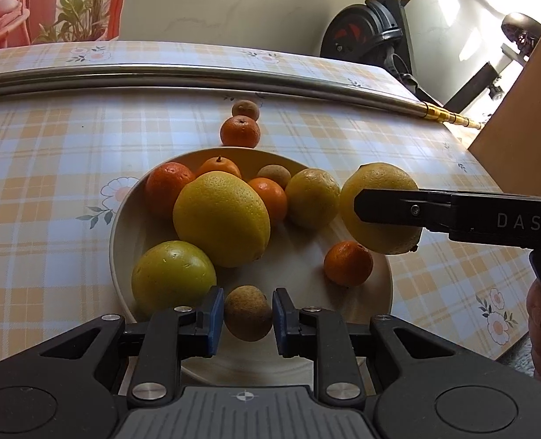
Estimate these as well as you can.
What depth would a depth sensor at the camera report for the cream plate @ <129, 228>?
about 20.0 cm

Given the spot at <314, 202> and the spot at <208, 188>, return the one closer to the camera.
the spot at <208, 188>

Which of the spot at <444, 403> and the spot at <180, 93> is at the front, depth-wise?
the spot at <444, 403>

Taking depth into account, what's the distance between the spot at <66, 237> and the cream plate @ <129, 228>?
about 5.3 cm

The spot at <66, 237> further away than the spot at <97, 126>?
nope

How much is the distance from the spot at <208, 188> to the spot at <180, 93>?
about 22.1 cm

